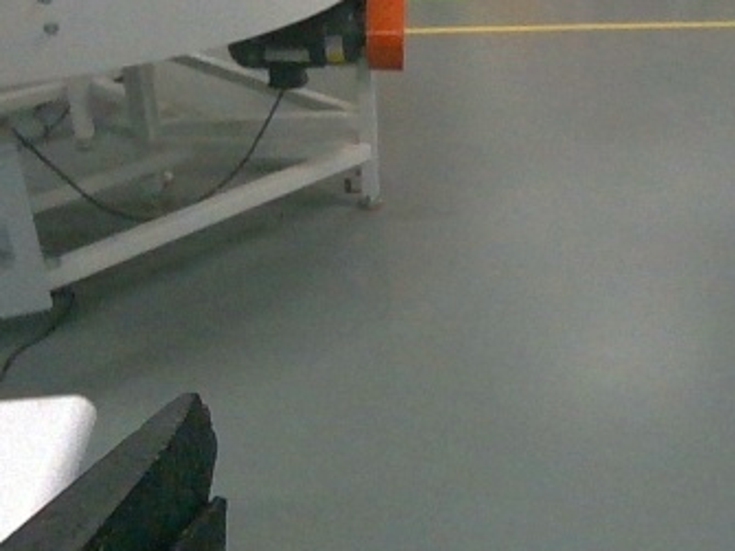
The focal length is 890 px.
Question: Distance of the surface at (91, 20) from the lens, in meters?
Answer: 1.42 m

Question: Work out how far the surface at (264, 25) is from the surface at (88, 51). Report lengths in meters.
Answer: 0.32 m

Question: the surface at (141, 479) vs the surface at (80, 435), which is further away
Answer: the surface at (80, 435)

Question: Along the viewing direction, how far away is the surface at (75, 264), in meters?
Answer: 1.84 m

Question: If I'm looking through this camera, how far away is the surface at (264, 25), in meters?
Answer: 1.63 m

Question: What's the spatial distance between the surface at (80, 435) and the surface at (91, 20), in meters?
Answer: 1.07 m

